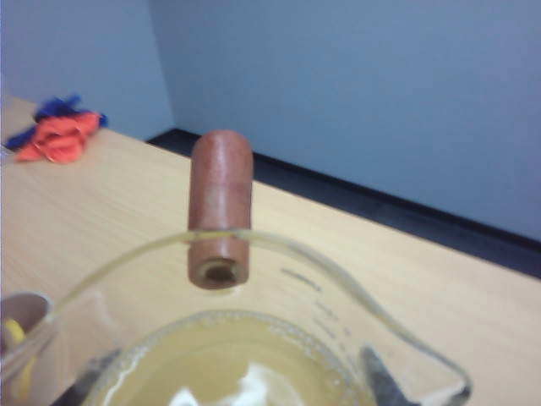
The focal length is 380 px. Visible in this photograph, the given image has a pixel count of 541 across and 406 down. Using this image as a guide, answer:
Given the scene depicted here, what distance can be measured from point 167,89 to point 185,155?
0.450 m

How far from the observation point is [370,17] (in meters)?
1.483

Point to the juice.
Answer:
(228, 359)

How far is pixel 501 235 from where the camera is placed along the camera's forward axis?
163.7cm

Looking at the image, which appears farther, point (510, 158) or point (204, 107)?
point (204, 107)

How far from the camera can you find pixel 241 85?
6.824ft

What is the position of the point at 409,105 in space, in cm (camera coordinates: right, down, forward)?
(54.4, -39.1, 156.4)

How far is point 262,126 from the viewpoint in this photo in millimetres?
2150

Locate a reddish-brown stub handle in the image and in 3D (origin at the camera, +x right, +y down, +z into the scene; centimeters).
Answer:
(220, 206), at (-1.3, 0.1, 9.2)

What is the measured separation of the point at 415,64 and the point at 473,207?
0.647 metres

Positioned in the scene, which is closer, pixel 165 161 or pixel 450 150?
pixel 165 161

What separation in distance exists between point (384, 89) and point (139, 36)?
1.463 metres

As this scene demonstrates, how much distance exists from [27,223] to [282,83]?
150.5 cm

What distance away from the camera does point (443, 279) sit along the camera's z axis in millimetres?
469

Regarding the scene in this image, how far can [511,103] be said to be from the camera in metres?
1.341

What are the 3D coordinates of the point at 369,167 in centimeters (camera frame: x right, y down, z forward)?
(45.4, -16.3, 184.6)

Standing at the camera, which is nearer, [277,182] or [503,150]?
[503,150]

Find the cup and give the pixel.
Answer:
(278, 338)

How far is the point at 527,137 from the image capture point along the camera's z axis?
1.369 m

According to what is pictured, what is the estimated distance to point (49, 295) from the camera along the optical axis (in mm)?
474
